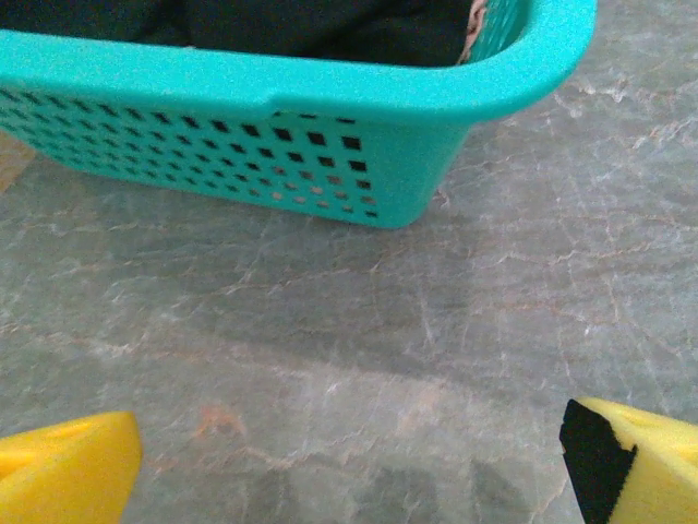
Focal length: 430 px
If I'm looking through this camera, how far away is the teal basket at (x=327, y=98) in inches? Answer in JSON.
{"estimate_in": 3.5}
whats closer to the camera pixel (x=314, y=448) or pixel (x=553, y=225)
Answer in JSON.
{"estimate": "pixel (x=314, y=448)"}
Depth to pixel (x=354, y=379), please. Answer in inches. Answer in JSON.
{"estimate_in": 6.4}
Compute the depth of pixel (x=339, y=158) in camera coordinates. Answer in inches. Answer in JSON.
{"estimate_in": 5.3}
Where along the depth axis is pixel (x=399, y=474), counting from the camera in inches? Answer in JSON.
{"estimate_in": 5.8}
